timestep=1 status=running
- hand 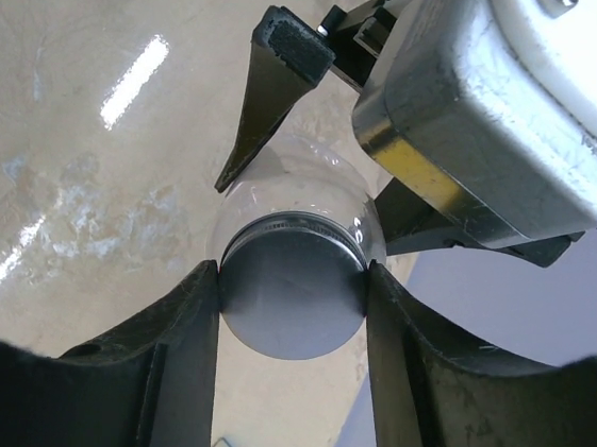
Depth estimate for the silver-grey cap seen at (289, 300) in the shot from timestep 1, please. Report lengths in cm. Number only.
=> 14.4
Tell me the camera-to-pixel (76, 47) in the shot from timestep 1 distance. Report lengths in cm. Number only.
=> 36.5
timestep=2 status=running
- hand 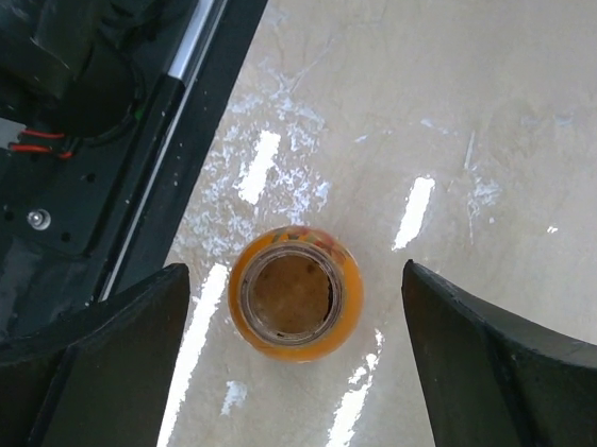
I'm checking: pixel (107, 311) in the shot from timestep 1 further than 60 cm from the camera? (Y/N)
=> N
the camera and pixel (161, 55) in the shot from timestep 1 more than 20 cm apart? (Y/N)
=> Y
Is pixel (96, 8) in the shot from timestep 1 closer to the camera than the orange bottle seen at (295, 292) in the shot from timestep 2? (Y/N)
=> N
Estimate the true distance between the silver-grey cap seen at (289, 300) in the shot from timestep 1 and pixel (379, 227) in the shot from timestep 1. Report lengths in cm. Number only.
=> 5.2
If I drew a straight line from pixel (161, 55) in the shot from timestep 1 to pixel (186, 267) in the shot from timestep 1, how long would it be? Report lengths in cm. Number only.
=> 21.9
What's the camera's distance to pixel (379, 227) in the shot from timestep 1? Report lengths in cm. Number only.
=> 17.2
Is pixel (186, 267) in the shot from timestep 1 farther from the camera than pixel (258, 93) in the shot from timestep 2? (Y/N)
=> Y
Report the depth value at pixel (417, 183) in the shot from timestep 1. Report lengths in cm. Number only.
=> 7.5
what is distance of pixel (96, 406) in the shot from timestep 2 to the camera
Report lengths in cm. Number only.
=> 8.0
